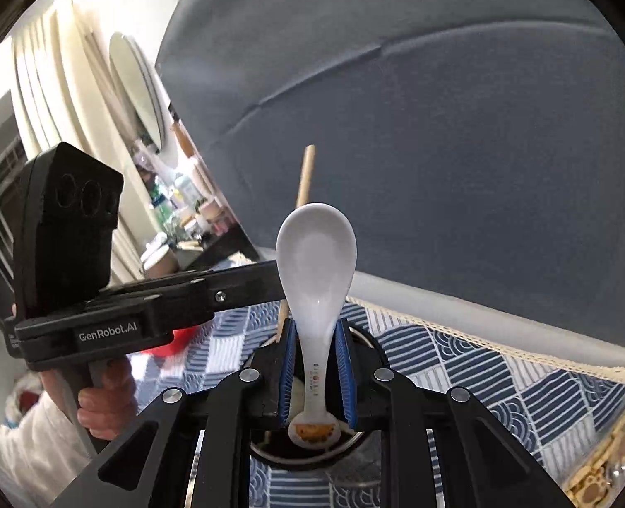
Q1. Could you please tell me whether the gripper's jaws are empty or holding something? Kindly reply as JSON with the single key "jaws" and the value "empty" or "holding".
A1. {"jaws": "holding"}

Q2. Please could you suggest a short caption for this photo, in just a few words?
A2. Gripper with a white spoon

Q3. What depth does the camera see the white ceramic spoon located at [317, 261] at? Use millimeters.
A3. 120

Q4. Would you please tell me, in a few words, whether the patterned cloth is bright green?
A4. No, it's blue and white.

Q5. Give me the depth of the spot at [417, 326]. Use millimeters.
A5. 308

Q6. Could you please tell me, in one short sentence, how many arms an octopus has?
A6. An octopus has eight arms.

